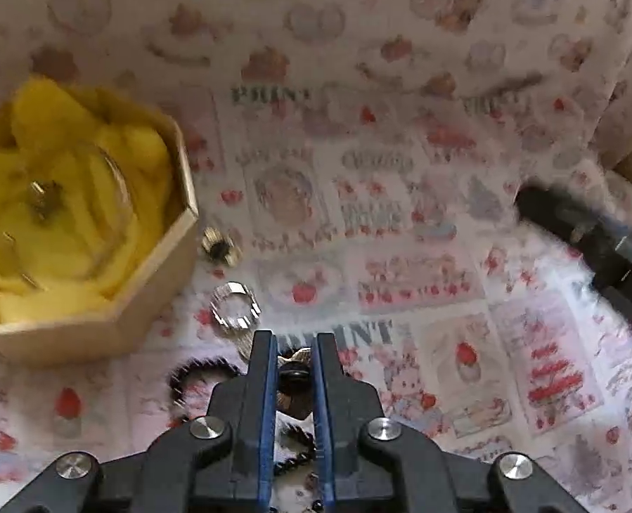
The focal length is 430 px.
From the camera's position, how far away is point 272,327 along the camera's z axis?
183mm

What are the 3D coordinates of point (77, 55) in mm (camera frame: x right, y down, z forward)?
(-136, -115, 201)

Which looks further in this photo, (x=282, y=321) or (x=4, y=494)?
(x=282, y=321)

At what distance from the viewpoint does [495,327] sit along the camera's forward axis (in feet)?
0.676

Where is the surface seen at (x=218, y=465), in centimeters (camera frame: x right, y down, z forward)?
(-1.8, 4.0, 7.3)

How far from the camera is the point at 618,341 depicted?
217mm

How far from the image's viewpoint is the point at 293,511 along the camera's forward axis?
0.146 meters

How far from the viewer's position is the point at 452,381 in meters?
0.185

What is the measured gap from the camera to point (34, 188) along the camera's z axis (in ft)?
0.561

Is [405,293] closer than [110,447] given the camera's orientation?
No

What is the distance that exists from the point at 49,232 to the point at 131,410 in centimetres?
8.8

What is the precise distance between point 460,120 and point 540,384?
0.189 metres

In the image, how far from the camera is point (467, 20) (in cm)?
24.1

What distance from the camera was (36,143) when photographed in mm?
172

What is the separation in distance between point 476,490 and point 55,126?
0.694 feet

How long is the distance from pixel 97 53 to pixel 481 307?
25.3 centimetres

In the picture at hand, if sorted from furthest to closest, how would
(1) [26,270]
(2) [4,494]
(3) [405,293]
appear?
1. (3) [405,293]
2. (1) [26,270]
3. (2) [4,494]

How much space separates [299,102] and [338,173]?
6.6 cm

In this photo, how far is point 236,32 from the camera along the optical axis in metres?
0.219

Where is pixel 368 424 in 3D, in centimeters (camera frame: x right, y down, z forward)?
(1.1, 3.4, 8.1)

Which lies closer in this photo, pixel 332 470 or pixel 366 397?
pixel 332 470

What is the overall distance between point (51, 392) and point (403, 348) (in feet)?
0.496

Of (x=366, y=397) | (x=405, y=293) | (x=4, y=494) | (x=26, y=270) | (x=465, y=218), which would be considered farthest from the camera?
(x=465, y=218)
